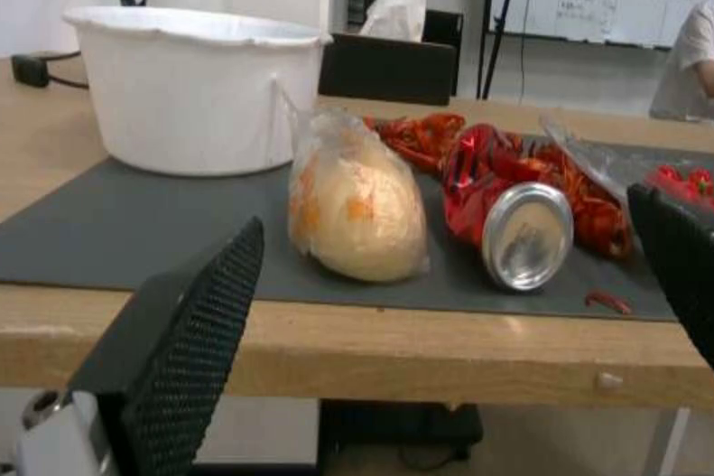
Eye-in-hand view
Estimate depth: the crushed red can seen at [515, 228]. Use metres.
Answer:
0.242 metres.
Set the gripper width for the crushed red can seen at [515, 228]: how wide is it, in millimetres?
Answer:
54 millimetres.
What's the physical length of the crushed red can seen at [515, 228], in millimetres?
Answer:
113 millimetres.
